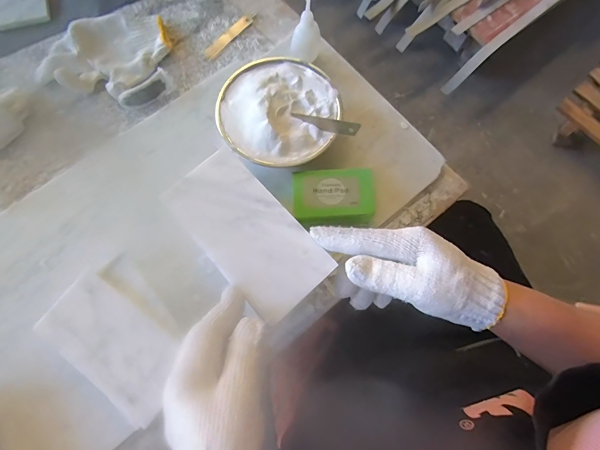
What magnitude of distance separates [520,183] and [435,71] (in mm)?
583

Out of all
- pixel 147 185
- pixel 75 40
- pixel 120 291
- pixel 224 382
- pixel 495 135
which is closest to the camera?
pixel 224 382

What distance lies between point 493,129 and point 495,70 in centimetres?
24.5

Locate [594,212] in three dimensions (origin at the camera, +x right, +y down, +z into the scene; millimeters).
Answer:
(1155, -47, 1448)

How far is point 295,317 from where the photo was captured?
432 millimetres

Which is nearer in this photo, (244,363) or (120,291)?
(244,363)

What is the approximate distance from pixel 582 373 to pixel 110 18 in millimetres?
652

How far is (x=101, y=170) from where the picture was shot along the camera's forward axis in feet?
1.460

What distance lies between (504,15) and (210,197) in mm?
1648

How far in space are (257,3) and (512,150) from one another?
4.423 feet

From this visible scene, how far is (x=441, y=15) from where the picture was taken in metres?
1.477

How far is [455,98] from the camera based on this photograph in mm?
1582

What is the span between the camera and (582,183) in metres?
1.483

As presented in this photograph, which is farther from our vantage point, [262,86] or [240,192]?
[262,86]

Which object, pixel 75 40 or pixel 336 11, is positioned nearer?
pixel 75 40

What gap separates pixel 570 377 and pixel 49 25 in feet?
2.368

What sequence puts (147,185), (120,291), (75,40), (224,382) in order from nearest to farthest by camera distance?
(224,382)
(120,291)
(147,185)
(75,40)

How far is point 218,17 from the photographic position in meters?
0.543

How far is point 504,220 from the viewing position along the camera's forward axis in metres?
1.466

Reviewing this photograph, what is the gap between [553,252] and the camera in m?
1.421

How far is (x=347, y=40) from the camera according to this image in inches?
64.94

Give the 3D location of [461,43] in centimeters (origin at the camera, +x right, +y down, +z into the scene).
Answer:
(64.4, -72.7, 147.4)

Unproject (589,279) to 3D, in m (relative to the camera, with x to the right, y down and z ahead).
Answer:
(1.090, 0.203, 1.389)
